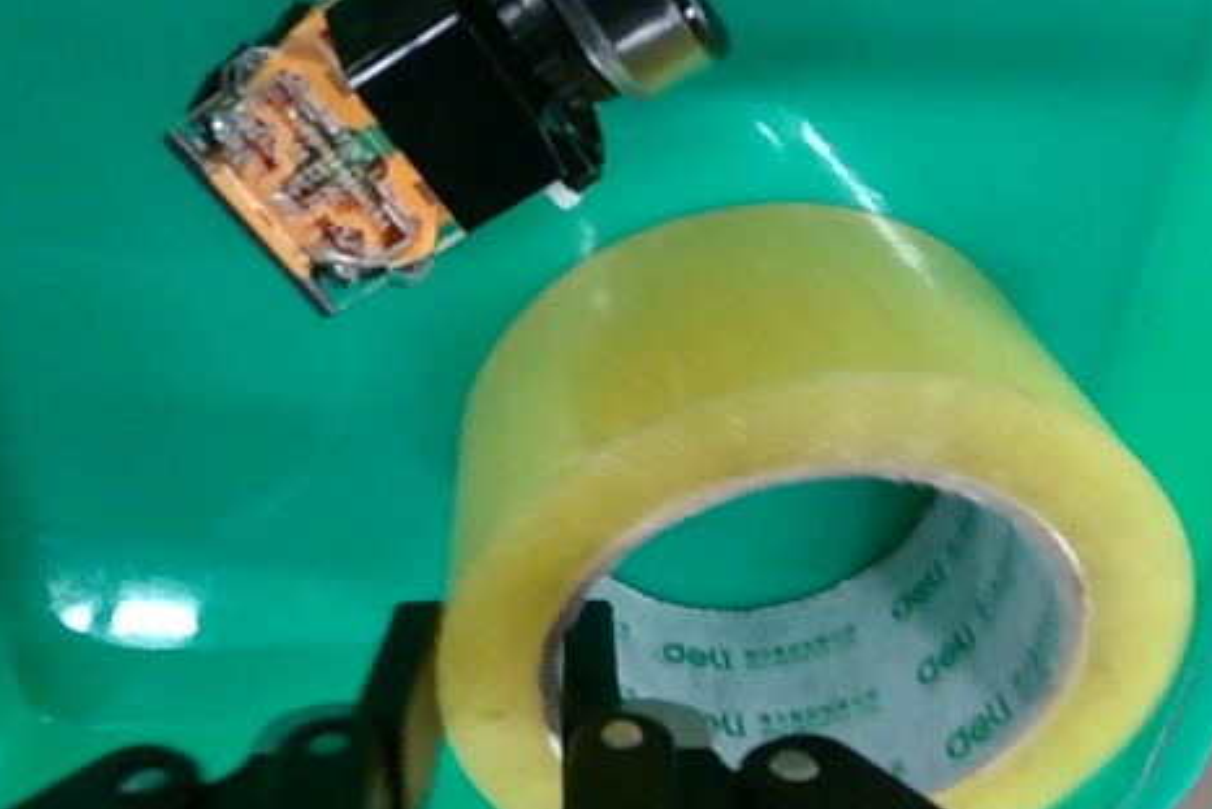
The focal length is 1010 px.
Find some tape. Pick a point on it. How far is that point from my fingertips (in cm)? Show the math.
Where the fingertips would meet: pixel (504, 660), depth ≈ 16.4 cm
Tape: pixel (742, 352), depth ≈ 12.8 cm
Forward = object depth − fingertip depth = 12.8 − 16.4 = -3.6 cm
Right of the fingertips ≈ 3.2 cm
Down from the fingertips ≈ -5.3 cm
Straight-line distance = √(forward² + right² + down²) = √((-3.6)² + 3.2² + (-5.3)²) = 7.2 cm
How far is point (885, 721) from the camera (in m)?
0.175
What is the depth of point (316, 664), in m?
0.211
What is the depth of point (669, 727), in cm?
13.2
